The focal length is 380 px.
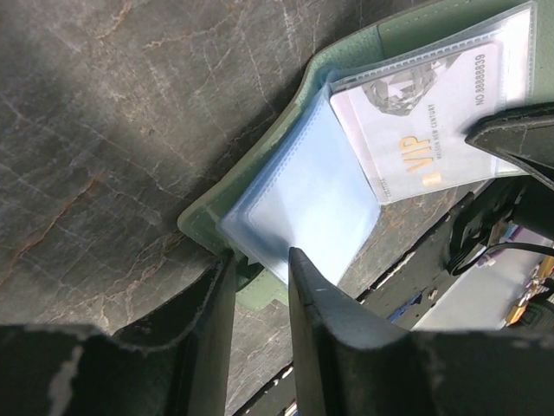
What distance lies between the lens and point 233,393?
20.6 cm

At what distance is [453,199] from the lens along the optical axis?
284mm

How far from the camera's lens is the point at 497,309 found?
629 mm

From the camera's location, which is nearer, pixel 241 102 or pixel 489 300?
pixel 241 102

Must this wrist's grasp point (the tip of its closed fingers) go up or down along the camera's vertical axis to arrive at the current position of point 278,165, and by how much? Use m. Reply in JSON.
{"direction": "up", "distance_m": 0.033}

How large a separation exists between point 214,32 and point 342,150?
2.79 inches

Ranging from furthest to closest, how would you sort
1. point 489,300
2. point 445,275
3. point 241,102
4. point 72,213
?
point 489,300 → point 445,275 → point 241,102 → point 72,213

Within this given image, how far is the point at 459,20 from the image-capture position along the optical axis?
0.12 meters

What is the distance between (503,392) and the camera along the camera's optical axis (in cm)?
3.1

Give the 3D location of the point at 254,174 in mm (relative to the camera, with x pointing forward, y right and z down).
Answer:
(131, -8, -12)

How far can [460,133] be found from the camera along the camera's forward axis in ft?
0.51

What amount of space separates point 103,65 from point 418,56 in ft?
0.32

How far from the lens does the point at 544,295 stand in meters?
3.26

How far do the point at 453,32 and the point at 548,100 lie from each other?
4.9 centimetres

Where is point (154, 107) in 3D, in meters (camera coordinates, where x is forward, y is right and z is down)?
(0.105, -0.035, -0.028)

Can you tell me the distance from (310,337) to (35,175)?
0.256 ft

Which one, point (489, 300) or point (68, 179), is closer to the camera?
point (68, 179)

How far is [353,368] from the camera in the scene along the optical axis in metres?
0.05

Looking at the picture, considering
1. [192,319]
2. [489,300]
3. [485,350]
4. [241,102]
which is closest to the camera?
[485,350]

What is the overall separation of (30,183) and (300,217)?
0.09 meters

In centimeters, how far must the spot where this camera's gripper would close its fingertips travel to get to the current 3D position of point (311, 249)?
2.1

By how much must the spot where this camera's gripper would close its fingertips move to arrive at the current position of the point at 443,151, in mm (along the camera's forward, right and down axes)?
(16, 79, -44)

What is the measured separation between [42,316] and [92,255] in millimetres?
24

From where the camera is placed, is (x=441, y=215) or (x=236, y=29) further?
(x=441, y=215)

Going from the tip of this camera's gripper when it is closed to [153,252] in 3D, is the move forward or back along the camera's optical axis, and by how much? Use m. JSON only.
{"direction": "back", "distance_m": 0.022}

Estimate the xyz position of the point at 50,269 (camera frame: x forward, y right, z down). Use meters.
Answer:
(0.106, -0.066, 0.018)

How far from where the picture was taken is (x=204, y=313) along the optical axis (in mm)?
83
